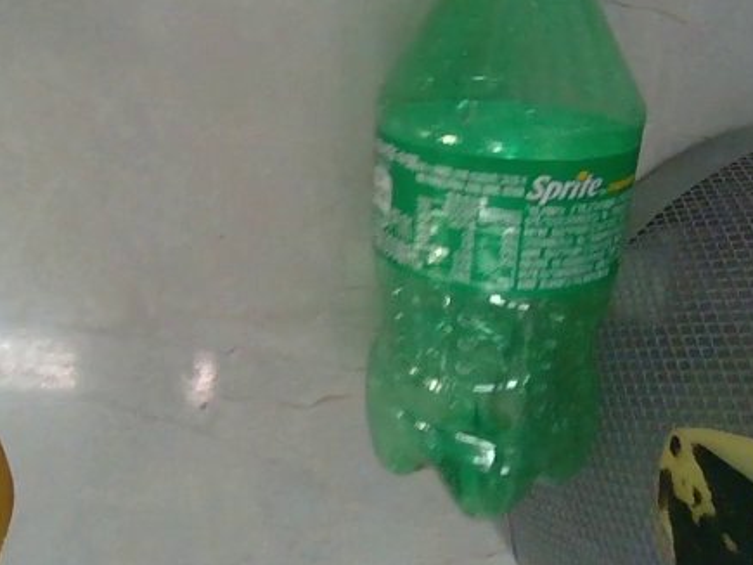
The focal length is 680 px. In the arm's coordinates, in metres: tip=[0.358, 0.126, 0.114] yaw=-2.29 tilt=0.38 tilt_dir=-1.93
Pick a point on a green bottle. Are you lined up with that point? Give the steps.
Green bottle: at (513, 113)
Where the gripper would land: (198, 232)
Error right in the image ≈ 0.058 m
Error up in the image ≈ 0.036 m
Image right, in the arm's axes = (cos(yaw), sin(yaw)) = (cos(-2.29), sin(-2.29)) = (-0.659, -0.752)
Image up, in the arm's axes = (-sin(yaw), cos(yaw)) = (0.752, -0.659)
Move = error right · image right + error up · image up = 0.058 · (-0.659, -0.752) + 0.036 · (0.752, -0.659) = (-0.011, -0.067) m
New position = tip + move = (0.358, 0.126) + (-0.011, -0.067) = (0.347, 0.059) m
Distance to move = √((-0.011)² + (-0.067)²) = 0.068 m
Lined up (within 0.02 m)? 0.068 ≥ 0.02, so no
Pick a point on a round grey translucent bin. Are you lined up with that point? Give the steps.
Round grey translucent bin: at (743, 328)
Where the gripper would land: (198, 232)
Error right in the image ≈ 0.128 m
Error up in the image ≈ -0.025 m
Image right, in the arm's axes = (cos(yaw), sin(yaw)) = (cos(-2.29), sin(-2.29)) = (-0.659, -0.752)
Image up, in the arm's axes = (-sin(yaw), cos(yaw)) = (0.752, -0.659)
Move = error right · image right + error up · image up = 0.128 · (-0.659, -0.752) + (-0.025) · (0.752, -0.659) = (-0.103, -0.080) m
New position = tip + move = (0.358, 0.126) + (-0.103, -0.080) = (0.255, 0.046) m
Distance to move = √((-0.103)² + (-0.080)²) = 0.130 m
Lined up (within 0.02 m)? 0.130 ≥ 0.02, so no
